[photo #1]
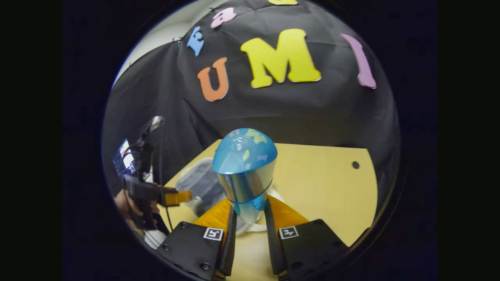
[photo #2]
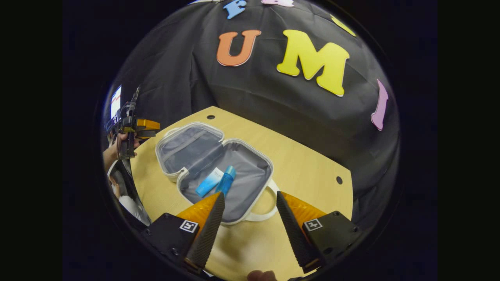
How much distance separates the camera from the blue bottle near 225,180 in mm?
351

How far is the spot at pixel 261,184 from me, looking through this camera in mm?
362

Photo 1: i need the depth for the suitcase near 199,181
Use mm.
533

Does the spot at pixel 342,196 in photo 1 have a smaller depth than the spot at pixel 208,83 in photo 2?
yes

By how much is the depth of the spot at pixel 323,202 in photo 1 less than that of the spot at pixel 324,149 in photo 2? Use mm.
298

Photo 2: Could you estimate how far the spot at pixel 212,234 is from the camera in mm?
90

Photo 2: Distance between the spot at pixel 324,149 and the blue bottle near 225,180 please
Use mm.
589

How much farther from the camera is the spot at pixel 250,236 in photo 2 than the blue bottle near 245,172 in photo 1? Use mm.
222

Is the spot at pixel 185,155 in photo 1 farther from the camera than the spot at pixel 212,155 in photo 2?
yes

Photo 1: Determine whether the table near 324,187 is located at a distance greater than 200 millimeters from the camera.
yes

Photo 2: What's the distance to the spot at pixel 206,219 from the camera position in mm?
93

